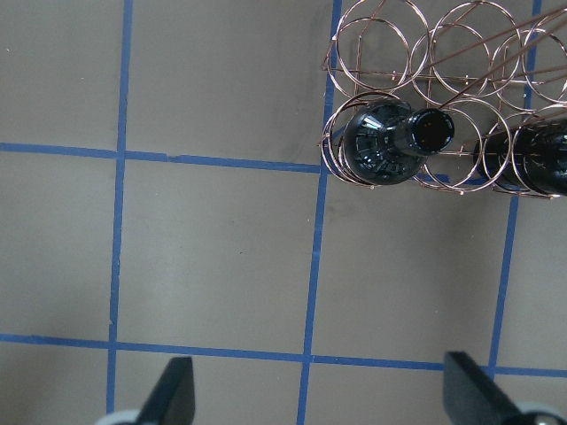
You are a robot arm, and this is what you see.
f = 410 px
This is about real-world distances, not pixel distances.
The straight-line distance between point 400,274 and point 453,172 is 6 inches.
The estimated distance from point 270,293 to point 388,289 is 6 inches.
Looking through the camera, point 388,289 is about 20 inches away.
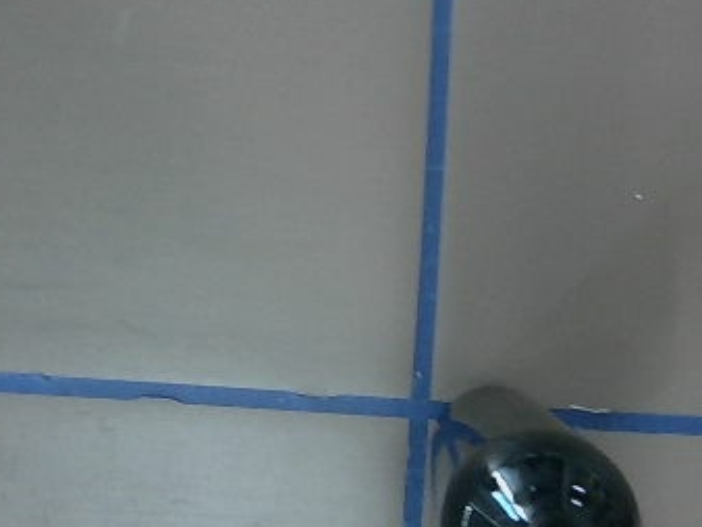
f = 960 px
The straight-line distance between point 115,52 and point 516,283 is 9 inches.
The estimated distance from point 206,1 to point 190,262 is 5 inches.
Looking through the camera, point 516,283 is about 19 inches away.
